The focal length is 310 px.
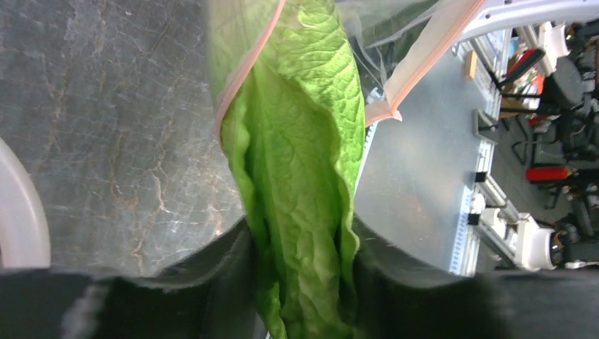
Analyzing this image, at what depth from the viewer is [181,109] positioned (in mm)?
315

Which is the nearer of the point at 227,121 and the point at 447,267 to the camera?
the point at 227,121

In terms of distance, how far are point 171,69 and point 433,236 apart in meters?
0.554

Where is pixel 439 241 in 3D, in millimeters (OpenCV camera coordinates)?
(278, 146, 628)

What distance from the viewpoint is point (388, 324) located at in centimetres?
6.0

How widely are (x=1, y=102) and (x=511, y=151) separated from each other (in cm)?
395.9

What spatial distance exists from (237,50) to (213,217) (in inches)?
9.98

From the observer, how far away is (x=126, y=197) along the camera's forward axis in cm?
27.9

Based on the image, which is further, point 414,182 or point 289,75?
point 414,182

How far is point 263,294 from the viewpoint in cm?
10.6

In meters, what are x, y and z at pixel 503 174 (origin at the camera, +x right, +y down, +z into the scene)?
(2.025, 0.045, 3.084)

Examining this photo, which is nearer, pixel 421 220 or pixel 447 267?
pixel 421 220

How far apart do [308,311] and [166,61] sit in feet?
0.985

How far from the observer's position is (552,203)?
13.238 feet

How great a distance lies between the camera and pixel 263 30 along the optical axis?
0.105 metres

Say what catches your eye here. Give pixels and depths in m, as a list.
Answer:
- pink zipper (247, 63): 0.104 m
- cabbage (297, 162): 0.101 m

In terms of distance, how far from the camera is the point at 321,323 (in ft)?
0.303

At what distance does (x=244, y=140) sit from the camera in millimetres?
104
